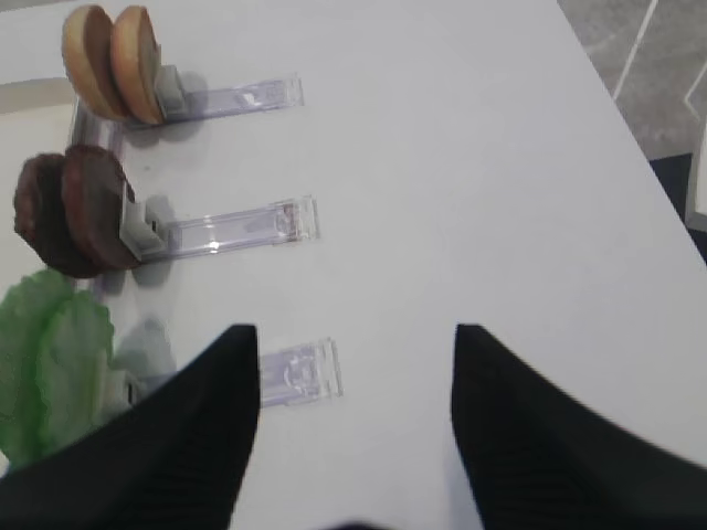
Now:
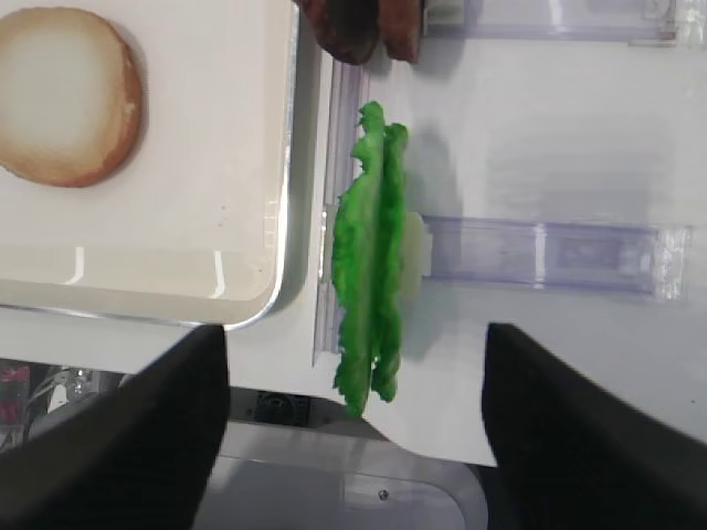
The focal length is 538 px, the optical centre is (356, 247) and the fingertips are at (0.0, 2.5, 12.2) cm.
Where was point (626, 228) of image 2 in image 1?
[291, 350]
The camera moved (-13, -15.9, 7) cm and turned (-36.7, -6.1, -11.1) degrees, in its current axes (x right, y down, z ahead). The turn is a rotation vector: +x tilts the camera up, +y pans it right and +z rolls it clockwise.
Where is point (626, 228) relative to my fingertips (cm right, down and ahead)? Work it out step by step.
Same point in image 1: (291, 350)
Lens distortion: small
Without the rotation = (291, 350) rotated by (36.7, 6.1, 11.1) degrees = (363, -22)
Shift in x = 363 - 626 = -263 px
Pixels from centre = 363 - 356 = 7 px
Depth = (focal length * move right - pixels from centre * move ahead) / shift = (538 * (-13) - 7 * 7) / (-263) = (-6994 - 49) / (-263) = -7043 / (-263) = 26.8 cm
Right of the camera ~ 13.3 cm
Down from the camera ~ -1.0 cm
From the fingertips = (right, down, depth) - fingertips = (13.3, -1.0, 26.8) - (0.0, 2.5, 12.2) = (13.3, -3.5, 14.6) cm
Between the fingers? no
